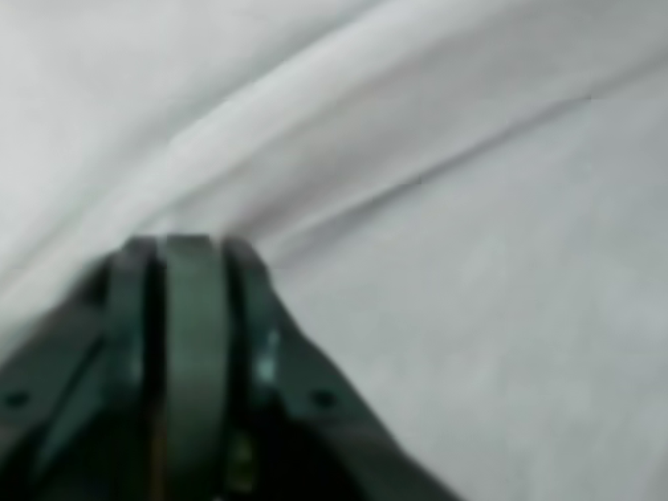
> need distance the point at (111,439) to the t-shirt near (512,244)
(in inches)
3.0
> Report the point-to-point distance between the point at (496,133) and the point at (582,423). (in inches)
2.0
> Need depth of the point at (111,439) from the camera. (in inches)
3.4
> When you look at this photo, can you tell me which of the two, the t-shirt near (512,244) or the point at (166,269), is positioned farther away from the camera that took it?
t-shirt near (512,244)
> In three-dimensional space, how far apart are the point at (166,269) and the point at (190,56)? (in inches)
2.0
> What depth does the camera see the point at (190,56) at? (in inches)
5.1
